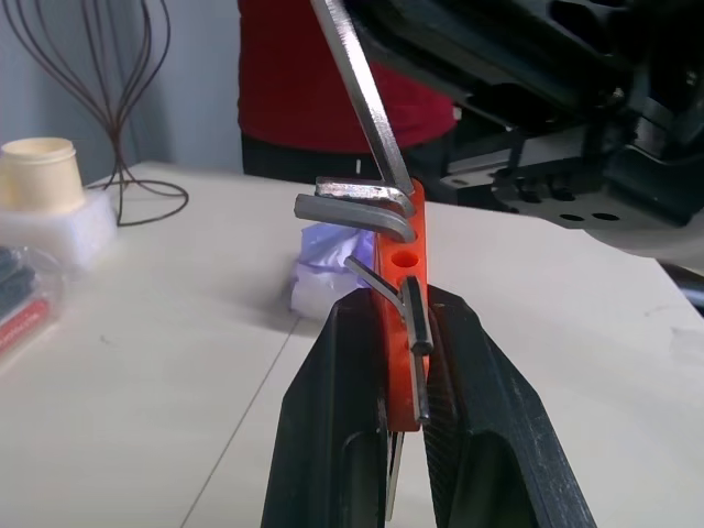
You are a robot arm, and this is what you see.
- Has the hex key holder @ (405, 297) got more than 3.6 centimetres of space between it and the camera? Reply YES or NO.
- YES.
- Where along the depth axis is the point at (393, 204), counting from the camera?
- 8.1 centimetres.
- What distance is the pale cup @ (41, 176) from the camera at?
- 39.5 centimetres.
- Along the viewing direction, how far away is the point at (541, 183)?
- 9.8 centimetres.
